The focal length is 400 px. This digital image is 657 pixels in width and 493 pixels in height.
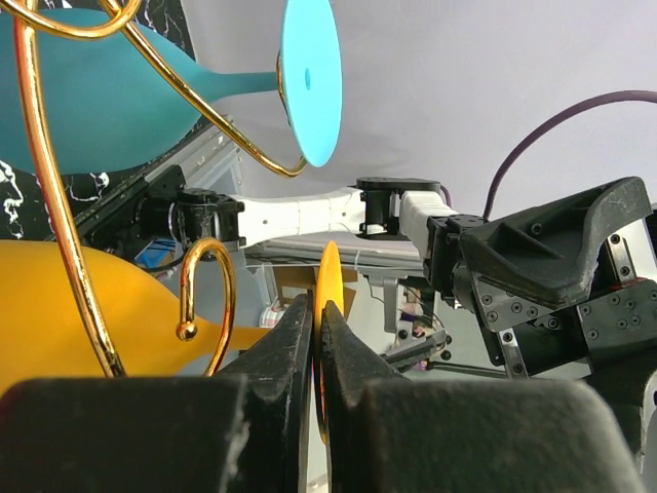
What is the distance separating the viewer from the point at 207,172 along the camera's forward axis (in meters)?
0.707

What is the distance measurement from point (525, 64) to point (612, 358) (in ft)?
1.572

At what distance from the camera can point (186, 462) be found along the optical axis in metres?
0.029

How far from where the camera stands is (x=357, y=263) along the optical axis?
875 mm

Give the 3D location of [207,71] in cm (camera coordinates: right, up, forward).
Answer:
(-5.4, 8.5, 19.0)

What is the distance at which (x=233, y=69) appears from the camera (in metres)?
0.691

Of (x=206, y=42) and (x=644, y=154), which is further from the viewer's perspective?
(x=206, y=42)

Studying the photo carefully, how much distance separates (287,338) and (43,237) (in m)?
0.438

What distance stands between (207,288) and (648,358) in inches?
26.01

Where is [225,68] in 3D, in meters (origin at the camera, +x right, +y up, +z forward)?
(-0.166, 0.314, 0.693)

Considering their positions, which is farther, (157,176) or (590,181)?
(590,181)

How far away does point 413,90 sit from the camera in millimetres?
631

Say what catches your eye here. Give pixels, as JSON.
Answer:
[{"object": "curled hook", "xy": [229, 298]}, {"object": "orange-yellow wine glass", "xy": [62, 308]}]

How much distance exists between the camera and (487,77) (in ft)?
1.932

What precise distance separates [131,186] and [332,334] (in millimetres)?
518

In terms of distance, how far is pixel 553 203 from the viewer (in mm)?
218

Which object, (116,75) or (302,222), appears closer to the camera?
(116,75)

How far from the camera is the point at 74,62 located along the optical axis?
0.169 meters
